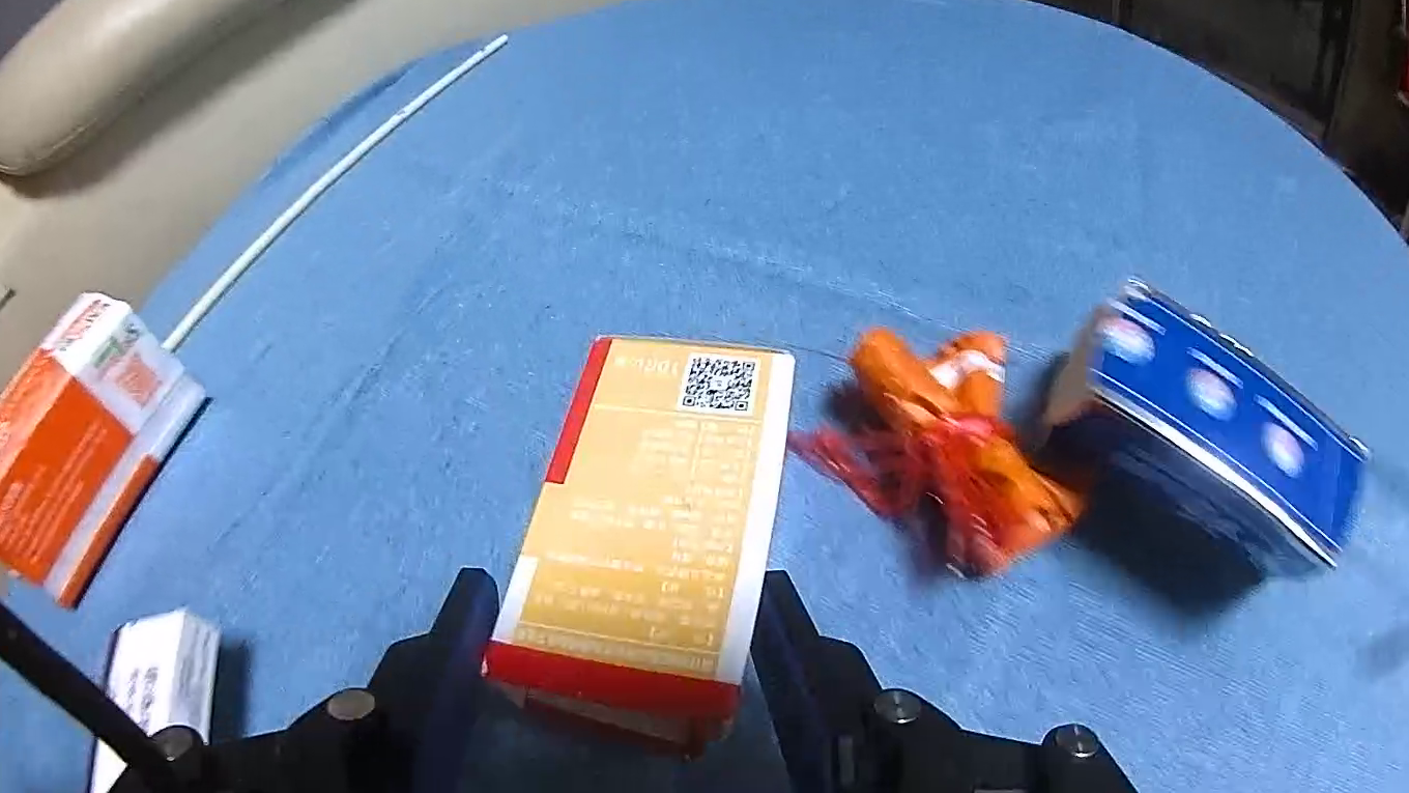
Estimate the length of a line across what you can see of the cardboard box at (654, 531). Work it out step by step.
Real size ≈ 4.6 cm
Edges: (536, 502), (766, 560)
Size in pixels = √((766 − 536)² + (560 − 502)²) = 237 px
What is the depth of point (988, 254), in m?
0.201
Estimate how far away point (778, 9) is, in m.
0.410
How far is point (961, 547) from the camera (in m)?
0.132
